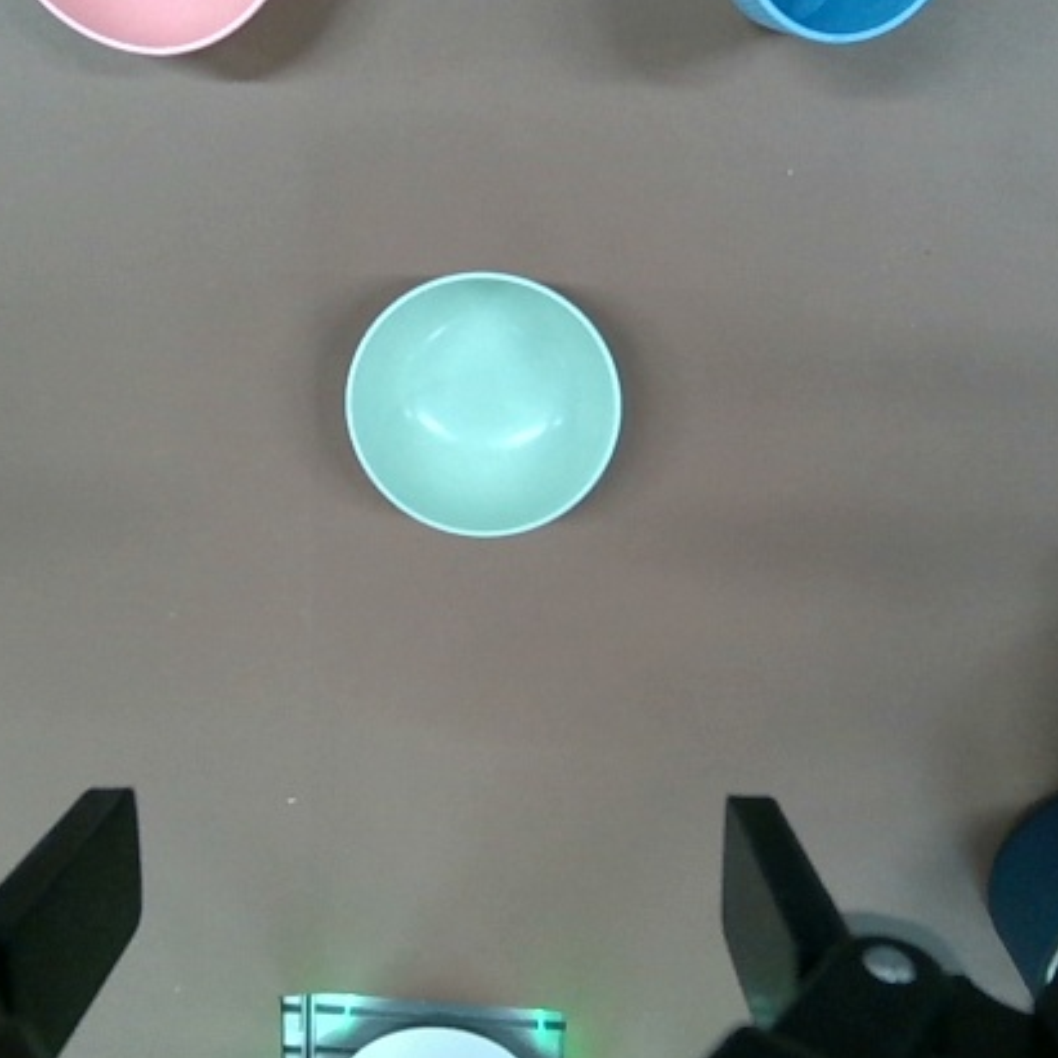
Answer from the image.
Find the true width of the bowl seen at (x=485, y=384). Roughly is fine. Close to 14 centimeters.
